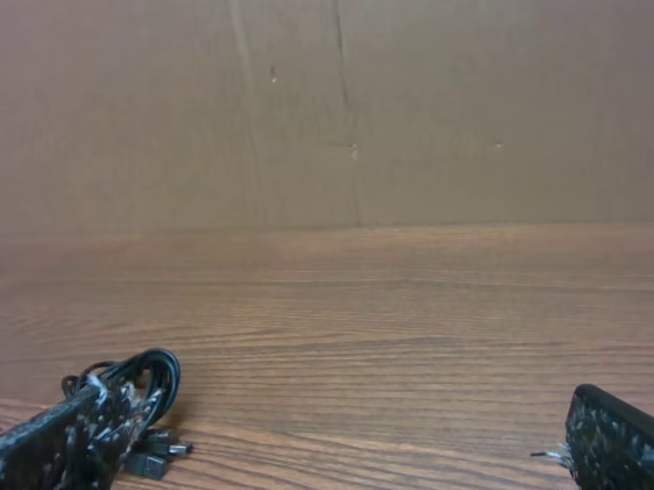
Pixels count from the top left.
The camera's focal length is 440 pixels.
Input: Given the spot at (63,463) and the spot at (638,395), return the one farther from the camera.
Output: the spot at (638,395)
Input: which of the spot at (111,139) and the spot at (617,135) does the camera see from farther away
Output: the spot at (111,139)
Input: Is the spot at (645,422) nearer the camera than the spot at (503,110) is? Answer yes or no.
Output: yes
